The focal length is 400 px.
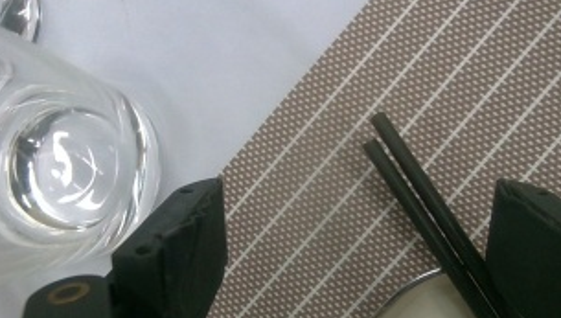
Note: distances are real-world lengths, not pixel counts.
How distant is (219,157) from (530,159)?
10.2 cm

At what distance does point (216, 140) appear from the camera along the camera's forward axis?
0.143 metres

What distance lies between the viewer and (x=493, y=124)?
0.122 meters

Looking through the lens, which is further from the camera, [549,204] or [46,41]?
[46,41]

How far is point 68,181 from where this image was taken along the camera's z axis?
0.499ft

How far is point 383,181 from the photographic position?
0.128 metres

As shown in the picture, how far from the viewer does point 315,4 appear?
139 millimetres

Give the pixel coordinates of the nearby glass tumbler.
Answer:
(57, 170)

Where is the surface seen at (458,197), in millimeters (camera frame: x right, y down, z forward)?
(57, 12, 122)

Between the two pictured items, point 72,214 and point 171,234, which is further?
point 72,214

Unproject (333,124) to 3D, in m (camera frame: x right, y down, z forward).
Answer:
(0.018, -0.012, 0.134)

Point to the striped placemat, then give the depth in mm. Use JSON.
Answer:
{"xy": [517, 72], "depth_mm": 122}

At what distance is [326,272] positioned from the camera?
0.130 meters

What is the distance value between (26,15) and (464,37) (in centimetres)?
16.0

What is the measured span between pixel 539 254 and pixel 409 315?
6.0cm

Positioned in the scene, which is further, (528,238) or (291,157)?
(291,157)

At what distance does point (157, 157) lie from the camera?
0.146 m

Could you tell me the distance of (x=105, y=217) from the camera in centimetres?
14.7

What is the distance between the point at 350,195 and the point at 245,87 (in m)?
0.052
